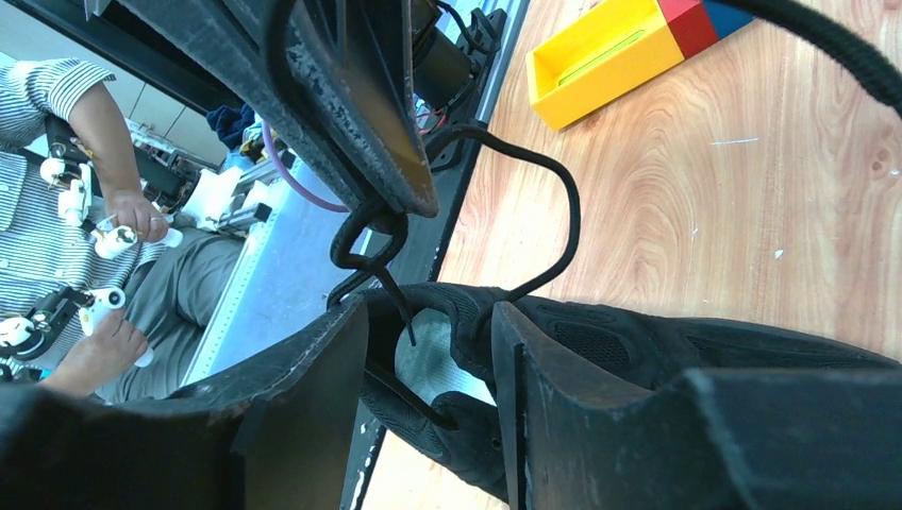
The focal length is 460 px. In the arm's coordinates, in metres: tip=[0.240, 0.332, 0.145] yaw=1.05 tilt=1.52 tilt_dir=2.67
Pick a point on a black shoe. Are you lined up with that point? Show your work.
Black shoe: pixel (640, 345)
Spot straight below the gripper: (480, 334)
Error right in the image ≈ 0.044 m
Error up in the image ≈ -0.007 m
Image right, in the arm's axes = (cos(yaw), sin(yaw)) = (cos(1.05), sin(1.05)) = (0.498, 0.867)
Image up, in the arm's axes = (-sin(yaw), cos(yaw)) = (-0.867, 0.498)
Move = error right × image right + error up × image up = 0.044 × (0.498, 0.867) + (-0.007) × (-0.867, 0.498) = (0.028, 0.035) m
Target = tip + move = (0.240, 0.332) + (0.028, 0.035) = (0.268, 0.367) m
Distance to move = √(0.028² + 0.035²) = 0.045 m
Lined up (within 0.02 m)? 0.045 ≥ 0.02, so no
